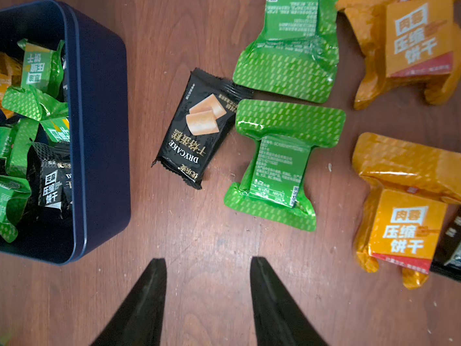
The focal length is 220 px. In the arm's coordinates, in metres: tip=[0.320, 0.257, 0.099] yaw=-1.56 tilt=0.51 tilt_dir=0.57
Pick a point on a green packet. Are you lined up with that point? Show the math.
Green packet: at (288, 128)
Spot straight below the gripper: (244, 212)
Offset right in the picture ≈ 0.033 m
Offset up in the picture ≈ 0.062 m
Picture right, in the arm's axes = (cos(yaw), sin(yaw)) = (cos(-1.56), sin(-1.56)) = (0.011, -1.000)
Picture up, in the arm's axes = (-sin(yaw), cos(yaw)) = (1.000, 0.011)
Move = offset right × picture right + offset up × picture up = 0.033 × (0.011, -1.000) + 0.062 × (1.000, 0.011) = (0.062, -0.032) m
New position = tip + move = (0.320, 0.257) + (0.062, -0.032) = (0.382, 0.225) m
Distance to move = √(0.062² + (-0.032)²) = 0.070 m
Lined up (within 0.02 m)? 0.070 ≥ 0.02, so no
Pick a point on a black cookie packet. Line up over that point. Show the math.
Black cookie packet: at (204, 119)
Spot straight below the gripper: (244, 212)
Offset right in the picture ≈ -0.030 m
Offset up in the picture ≈ 0.069 m
Picture right, in the arm's axes = (cos(yaw), sin(yaw)) = (cos(-1.56), sin(-1.56)) = (0.011, -1.000)
Picture up, in the arm's axes = (-sin(yaw), cos(yaw)) = (1.000, 0.011)
Move = offset right × picture right + offset up × picture up = -0.030 × (0.011, -1.000) + 0.069 × (1.000, 0.011) = (0.069, 0.031) m
New position = tip + move = (0.320, 0.257) + (0.069, 0.031) = (0.389, 0.288) m
Distance to move = √(0.069² + 0.031²) = 0.076 m
Lined up already (within 0.02 m)? 0.076 ≥ 0.02, so no
